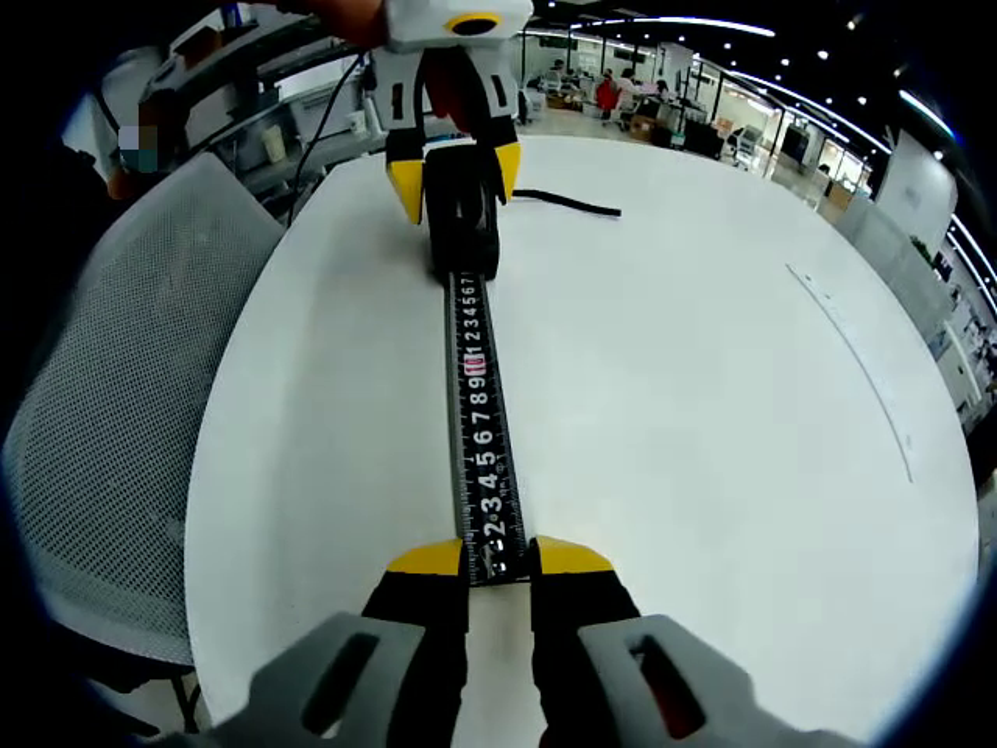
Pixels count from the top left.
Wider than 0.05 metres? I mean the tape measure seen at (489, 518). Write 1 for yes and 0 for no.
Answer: 0
